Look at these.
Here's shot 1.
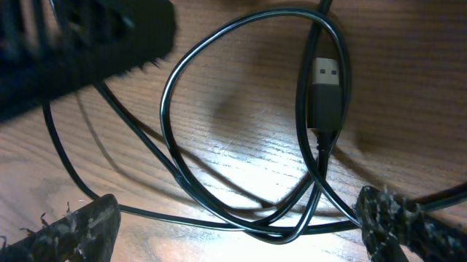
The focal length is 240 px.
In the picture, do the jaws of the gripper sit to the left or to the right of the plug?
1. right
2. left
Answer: 2
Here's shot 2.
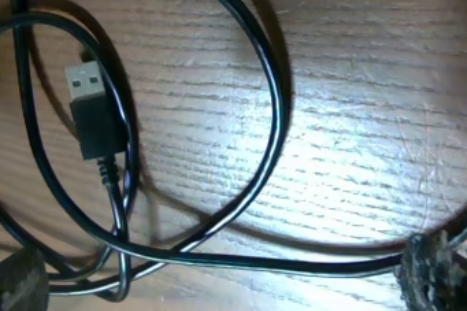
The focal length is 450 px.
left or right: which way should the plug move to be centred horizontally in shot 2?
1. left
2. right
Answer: 2
